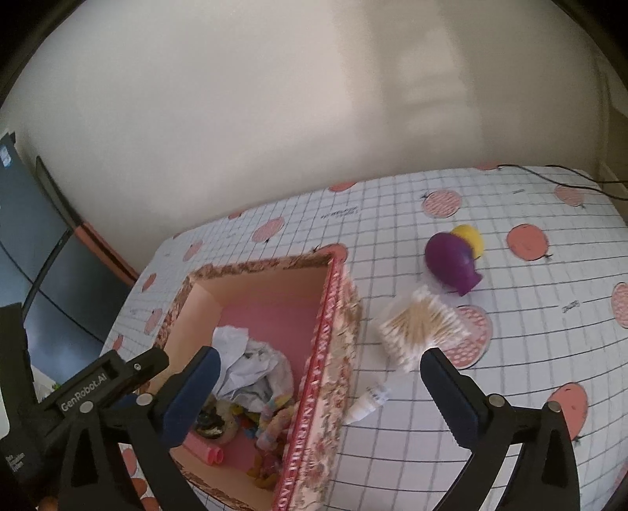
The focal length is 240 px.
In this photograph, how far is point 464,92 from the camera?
0.916ft

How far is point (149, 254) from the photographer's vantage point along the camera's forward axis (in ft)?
2.836

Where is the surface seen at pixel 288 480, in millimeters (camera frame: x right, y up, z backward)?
(-19, -132, -111)

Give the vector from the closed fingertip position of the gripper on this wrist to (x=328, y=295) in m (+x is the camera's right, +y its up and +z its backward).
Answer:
(0.007, 0.019, -0.065)

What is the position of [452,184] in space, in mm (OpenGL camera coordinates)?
(224, 150, -338)

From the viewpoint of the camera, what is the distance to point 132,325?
0.479 meters

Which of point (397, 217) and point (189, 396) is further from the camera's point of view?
point (397, 217)

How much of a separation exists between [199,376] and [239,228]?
483 millimetres

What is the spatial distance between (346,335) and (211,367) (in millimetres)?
146

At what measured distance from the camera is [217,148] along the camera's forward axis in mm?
468

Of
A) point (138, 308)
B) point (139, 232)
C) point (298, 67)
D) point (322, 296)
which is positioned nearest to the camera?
point (322, 296)

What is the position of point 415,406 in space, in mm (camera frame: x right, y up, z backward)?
(88, -119, -180)

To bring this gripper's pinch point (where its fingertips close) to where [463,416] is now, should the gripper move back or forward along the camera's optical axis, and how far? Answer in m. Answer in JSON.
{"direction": "back", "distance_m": 0.070}

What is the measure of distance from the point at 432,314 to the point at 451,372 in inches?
5.85

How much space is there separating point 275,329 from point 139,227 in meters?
0.827

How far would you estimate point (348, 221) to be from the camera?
1.247ft

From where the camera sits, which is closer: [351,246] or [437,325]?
[437,325]

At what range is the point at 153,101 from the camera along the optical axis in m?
0.361

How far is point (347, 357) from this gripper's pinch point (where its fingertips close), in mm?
98

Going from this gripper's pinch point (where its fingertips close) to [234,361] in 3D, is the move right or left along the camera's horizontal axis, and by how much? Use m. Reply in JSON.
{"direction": "left", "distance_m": 0.081}

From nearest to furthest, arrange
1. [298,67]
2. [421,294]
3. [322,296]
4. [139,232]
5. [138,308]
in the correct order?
[322,296] → [421,294] → [298,67] → [138,308] → [139,232]

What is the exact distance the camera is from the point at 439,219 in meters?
0.307

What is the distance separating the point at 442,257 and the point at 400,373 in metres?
0.121

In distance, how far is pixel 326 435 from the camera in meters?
0.161

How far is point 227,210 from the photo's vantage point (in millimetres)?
613

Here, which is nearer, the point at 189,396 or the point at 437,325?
the point at 189,396

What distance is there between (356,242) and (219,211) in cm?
44.9
